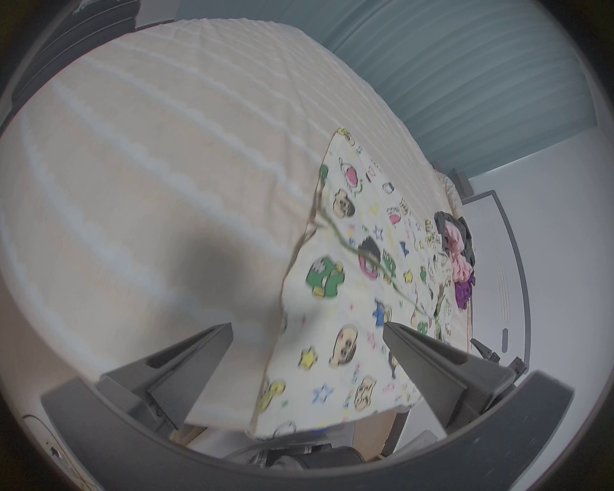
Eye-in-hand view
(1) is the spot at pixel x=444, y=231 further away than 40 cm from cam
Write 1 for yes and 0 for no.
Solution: 1
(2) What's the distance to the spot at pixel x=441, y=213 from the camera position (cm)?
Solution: 62.6 cm
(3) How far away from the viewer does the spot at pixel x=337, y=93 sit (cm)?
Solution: 36.3 cm
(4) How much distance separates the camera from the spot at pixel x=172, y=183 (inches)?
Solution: 4.3 in
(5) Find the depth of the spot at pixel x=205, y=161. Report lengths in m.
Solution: 0.130 m
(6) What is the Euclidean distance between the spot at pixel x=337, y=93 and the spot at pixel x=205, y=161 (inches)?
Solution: 18.1 in
